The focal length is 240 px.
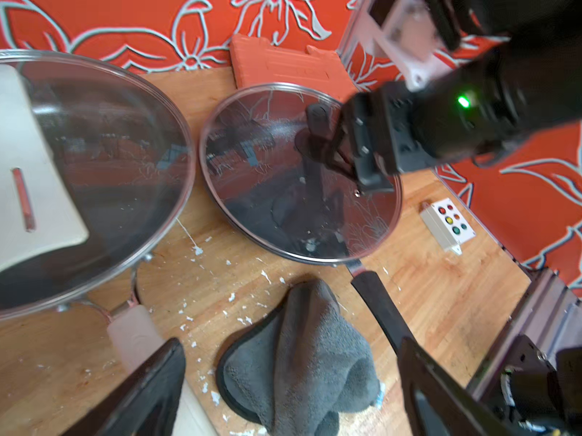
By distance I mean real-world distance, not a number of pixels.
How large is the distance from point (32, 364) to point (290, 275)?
0.937ft

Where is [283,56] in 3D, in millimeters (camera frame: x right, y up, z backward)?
(-18, 334, -530)

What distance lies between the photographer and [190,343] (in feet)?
0.934

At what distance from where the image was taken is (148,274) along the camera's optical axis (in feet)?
1.003

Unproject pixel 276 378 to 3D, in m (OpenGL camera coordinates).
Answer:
(-0.015, -0.160, -0.263)

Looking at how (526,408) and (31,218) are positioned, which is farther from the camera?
(526,408)

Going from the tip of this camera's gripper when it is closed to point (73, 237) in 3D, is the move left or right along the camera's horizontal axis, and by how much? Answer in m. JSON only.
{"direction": "left", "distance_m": 0.153}

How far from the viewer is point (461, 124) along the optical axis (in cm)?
16.1

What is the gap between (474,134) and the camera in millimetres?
160

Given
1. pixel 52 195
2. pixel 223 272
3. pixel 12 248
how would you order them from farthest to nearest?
pixel 223 272 → pixel 52 195 → pixel 12 248

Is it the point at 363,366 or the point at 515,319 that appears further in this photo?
the point at 515,319

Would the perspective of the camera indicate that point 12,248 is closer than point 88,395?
Yes

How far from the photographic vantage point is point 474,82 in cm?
15.1

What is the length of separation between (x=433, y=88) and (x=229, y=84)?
455mm

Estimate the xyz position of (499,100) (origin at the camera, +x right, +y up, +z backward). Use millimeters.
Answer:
(122, 65, -142)

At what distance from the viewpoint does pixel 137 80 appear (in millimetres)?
320

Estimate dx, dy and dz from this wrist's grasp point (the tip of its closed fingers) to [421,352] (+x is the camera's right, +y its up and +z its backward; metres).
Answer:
(0.044, 0.006, 0.014)

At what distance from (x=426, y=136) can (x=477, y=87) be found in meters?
0.040

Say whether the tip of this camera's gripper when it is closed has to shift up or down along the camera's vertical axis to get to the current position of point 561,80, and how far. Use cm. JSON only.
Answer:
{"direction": "up", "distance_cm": 11.1}

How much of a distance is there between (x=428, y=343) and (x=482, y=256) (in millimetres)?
243

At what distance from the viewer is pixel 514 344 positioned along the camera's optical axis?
0.415 m

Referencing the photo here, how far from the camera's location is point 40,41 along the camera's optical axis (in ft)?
1.212

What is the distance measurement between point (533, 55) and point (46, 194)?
0.318 metres

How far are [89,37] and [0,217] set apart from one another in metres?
0.395

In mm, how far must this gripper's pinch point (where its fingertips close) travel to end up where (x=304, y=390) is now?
160

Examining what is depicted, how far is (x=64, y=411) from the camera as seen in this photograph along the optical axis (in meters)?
0.231

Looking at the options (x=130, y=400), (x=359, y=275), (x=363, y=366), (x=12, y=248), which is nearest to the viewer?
(x=130, y=400)
